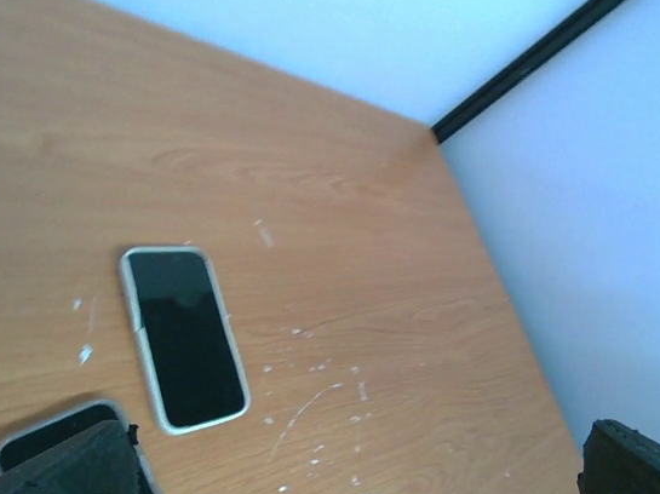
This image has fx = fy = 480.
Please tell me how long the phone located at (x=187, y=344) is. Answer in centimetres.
15.1 centimetres.
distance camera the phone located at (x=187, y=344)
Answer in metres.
0.372 metres.
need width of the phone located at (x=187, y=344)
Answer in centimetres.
7.6 centimetres.
